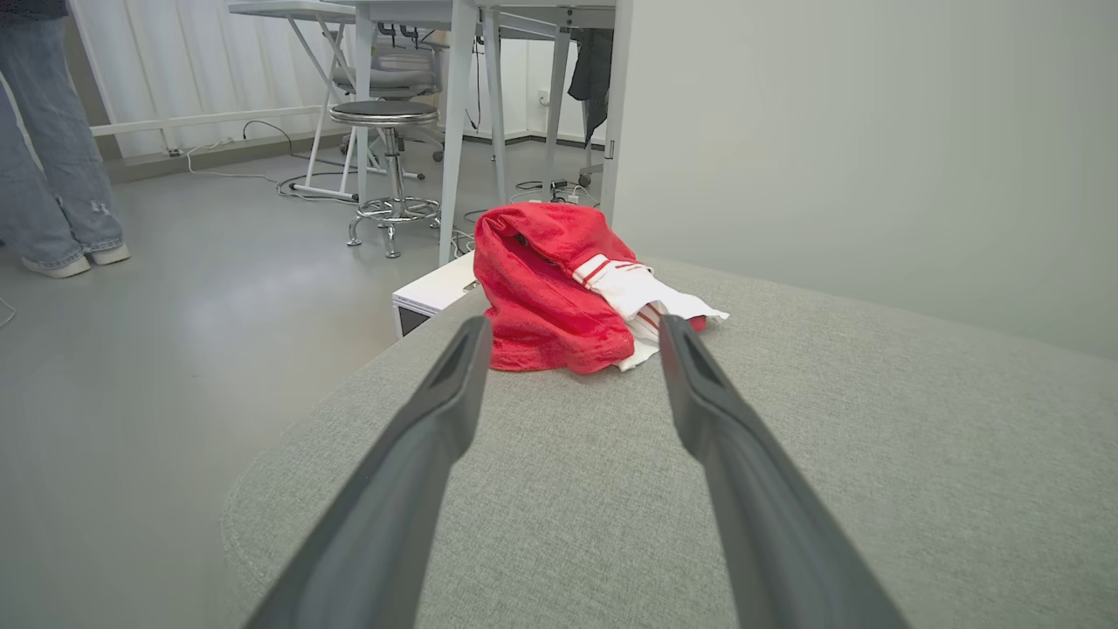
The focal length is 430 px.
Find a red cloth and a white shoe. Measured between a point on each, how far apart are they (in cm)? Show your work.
Red cloth: pixel (561, 328), depth ≈ 34.0 cm
White shoe: pixel (118, 254), depth ≈ 135.0 cm
Gap across the image ≈ 146.6 cm
Depth gap = 135.0 − 34.0 = 101.0 cm
Distance = √(gap across the image² + depth gap²) = √(146.6² + 101.0²) = 178.0 cm
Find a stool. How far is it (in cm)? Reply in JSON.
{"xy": [378, 114], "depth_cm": 122.3}
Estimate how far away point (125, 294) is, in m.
1.21
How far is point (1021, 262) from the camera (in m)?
0.56
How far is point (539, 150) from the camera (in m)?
3.05
